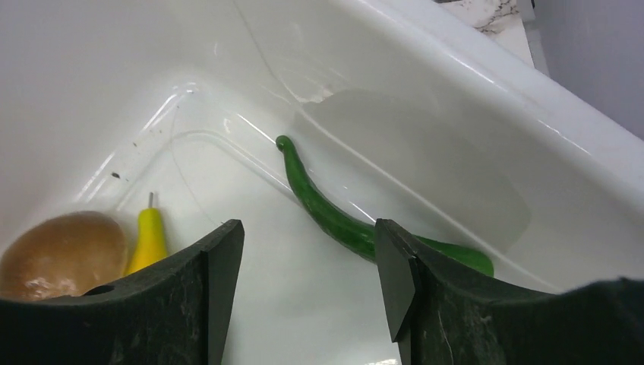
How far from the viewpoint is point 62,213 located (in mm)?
217

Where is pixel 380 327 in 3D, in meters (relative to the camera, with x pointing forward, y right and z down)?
(0.218, 0.037, 0.095)

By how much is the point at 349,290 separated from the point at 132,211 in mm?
157

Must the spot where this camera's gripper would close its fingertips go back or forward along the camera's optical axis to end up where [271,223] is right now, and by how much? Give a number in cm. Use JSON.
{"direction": "forward", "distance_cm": 7.6}

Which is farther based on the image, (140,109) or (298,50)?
(140,109)

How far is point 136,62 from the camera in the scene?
193 mm

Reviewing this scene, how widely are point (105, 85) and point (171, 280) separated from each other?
0.537 feet

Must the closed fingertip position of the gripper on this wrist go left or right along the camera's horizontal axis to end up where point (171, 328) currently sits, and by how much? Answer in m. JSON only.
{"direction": "left", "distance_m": 0.029}

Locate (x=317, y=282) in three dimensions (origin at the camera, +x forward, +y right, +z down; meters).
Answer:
(0.221, -0.004, 0.065)

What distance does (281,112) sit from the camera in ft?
0.692

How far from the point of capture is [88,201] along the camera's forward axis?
0.222 m

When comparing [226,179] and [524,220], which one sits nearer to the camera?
[524,220]

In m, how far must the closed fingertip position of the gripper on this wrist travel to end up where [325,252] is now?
0.079

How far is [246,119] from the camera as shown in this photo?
0.761ft

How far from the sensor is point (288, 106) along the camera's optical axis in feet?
0.634

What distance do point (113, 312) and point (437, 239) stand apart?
19.1 cm

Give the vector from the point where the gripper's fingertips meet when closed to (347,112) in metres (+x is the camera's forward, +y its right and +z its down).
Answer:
(0.008, 0.018, -0.052)

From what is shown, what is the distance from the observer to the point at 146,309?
0.066m

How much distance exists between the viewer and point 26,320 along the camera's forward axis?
0.043 m

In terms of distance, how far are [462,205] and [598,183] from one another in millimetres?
78

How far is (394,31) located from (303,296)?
0.579 ft

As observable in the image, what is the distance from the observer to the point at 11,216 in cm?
18.9

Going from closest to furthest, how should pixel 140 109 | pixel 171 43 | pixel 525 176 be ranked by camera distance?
pixel 525 176 → pixel 171 43 → pixel 140 109

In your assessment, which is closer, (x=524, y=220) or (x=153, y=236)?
(x=524, y=220)

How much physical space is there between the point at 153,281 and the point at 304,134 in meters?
0.156

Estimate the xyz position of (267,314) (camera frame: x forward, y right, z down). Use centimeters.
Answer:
(21.7, -3.8, 8.6)

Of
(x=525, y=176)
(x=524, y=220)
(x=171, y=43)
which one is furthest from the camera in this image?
(x=171, y=43)
